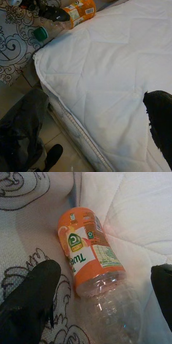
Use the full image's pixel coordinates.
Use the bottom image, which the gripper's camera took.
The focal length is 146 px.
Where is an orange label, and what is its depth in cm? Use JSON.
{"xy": [89, 258], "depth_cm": 12.8}
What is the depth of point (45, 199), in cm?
13.8
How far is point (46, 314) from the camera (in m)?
0.074
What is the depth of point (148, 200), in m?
0.172
